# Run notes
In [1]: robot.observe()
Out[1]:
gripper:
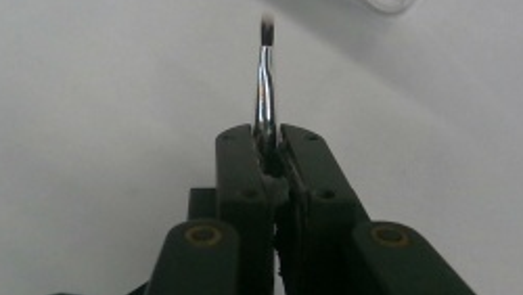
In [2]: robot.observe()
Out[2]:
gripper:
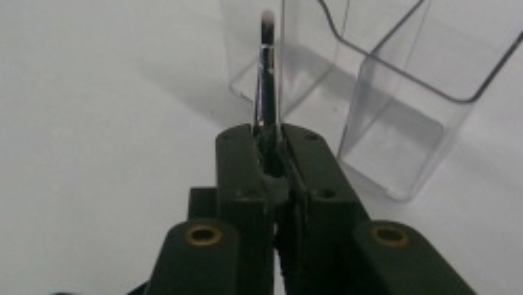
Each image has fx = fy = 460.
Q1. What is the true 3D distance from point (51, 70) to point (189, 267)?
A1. 275 millimetres

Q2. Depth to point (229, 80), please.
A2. 285 millimetres

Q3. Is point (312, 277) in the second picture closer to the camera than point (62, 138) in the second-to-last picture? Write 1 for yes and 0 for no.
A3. 1

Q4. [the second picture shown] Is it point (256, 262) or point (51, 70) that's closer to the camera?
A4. Point (256, 262)

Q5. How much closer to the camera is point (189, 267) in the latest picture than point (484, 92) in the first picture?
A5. 94 millimetres

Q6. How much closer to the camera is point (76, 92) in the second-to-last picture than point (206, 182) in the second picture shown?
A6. 98 millimetres

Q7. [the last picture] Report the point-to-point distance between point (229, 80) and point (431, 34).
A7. 118 millimetres

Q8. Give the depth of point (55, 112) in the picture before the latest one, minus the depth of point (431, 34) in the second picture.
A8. -84 millimetres

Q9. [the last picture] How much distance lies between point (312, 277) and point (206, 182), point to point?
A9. 176 millimetres

